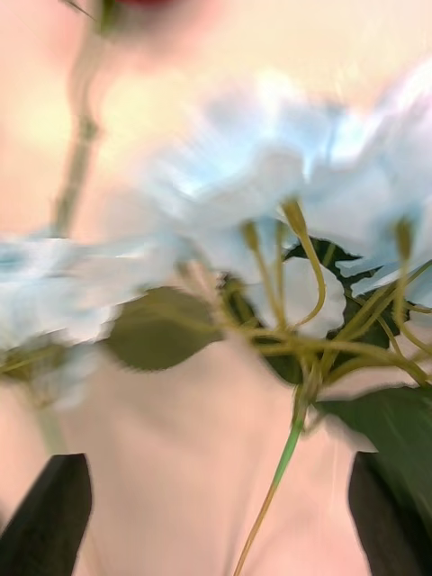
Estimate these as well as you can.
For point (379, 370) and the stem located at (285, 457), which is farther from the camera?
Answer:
The stem located at (285, 457).
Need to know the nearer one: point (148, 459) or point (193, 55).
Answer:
Point (193, 55).
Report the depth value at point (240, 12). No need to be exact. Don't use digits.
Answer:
One hundred sixty-nine millimetres.
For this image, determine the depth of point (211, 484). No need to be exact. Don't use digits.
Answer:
One hundred ninety-nine millimetres.
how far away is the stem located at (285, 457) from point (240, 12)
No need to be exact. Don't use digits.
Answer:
Two hundred nineteen millimetres.
